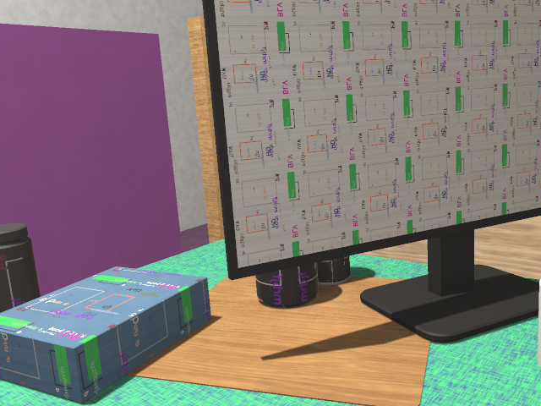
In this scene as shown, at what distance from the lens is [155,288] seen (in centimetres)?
64.1

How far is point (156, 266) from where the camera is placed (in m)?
0.941

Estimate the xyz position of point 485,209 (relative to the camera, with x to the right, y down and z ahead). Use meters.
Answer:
(0.273, 0.008, 0.663)

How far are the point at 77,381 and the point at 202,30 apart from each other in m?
2.476

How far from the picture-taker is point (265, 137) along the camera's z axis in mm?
533

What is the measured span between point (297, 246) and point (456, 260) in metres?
0.235

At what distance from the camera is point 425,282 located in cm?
72.4

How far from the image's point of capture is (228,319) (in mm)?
677

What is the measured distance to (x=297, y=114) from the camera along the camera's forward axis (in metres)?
0.543

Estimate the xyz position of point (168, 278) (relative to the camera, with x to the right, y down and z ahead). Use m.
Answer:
(-0.129, 0.096, 0.676)

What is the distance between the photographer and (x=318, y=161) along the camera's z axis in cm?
56.0

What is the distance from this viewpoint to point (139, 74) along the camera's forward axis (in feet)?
3.691

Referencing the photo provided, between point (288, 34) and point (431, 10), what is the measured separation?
0.592 ft

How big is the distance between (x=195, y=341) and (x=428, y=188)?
0.328 m

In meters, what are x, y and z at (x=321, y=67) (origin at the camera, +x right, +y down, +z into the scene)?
(0.053, -0.140, 0.546)

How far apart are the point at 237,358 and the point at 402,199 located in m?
0.258

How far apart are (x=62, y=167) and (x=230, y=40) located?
24.49 inches

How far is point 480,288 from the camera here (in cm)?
68.4
